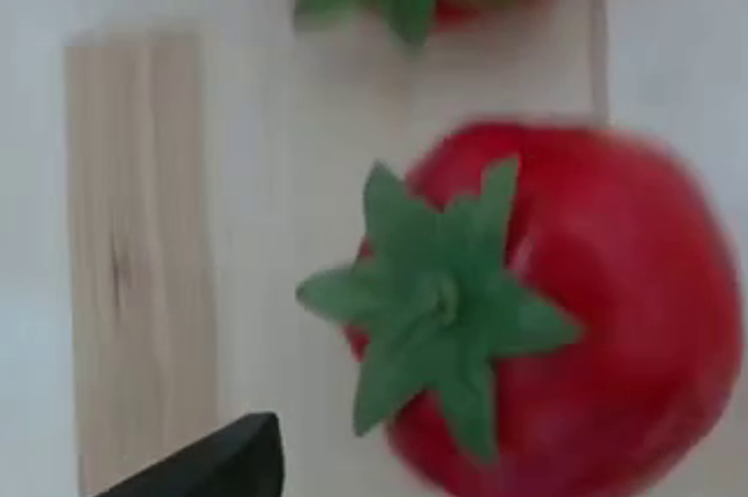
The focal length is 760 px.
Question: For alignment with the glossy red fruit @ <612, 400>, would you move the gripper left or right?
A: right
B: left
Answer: A

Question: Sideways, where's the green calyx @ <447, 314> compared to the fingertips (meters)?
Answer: 0.012m left.

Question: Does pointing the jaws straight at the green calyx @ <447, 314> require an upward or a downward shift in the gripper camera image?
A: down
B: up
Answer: B

